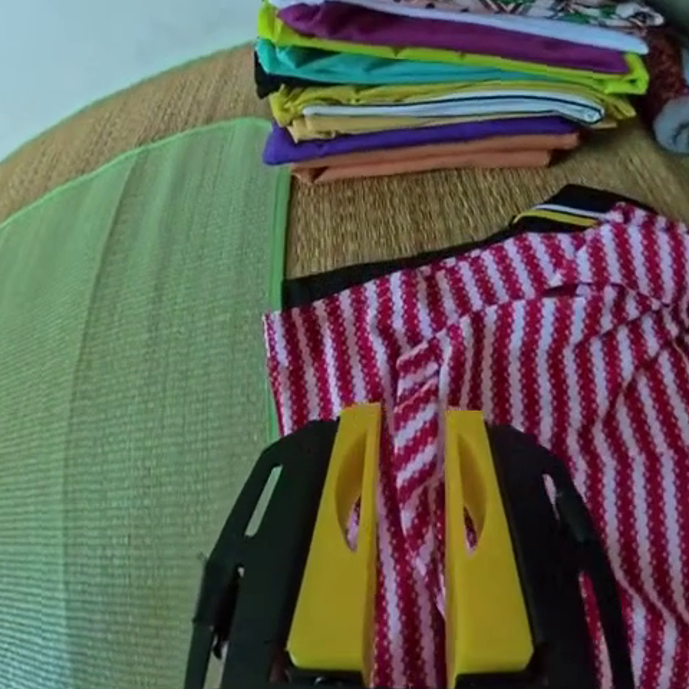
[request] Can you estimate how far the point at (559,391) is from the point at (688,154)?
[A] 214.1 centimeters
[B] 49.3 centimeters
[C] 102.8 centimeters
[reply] [B] 49.3 centimeters
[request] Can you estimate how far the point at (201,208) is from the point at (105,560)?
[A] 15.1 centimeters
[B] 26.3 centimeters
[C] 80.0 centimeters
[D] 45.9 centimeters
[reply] [D] 45.9 centimeters
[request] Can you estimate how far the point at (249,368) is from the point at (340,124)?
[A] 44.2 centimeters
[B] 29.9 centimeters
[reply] [B] 29.9 centimeters
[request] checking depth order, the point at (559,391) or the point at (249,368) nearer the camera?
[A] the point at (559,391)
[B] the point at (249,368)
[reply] [A] the point at (559,391)
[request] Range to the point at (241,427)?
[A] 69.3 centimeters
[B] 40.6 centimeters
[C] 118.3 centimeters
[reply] [B] 40.6 centimeters
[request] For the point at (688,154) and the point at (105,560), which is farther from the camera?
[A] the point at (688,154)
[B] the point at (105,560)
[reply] [A] the point at (688,154)
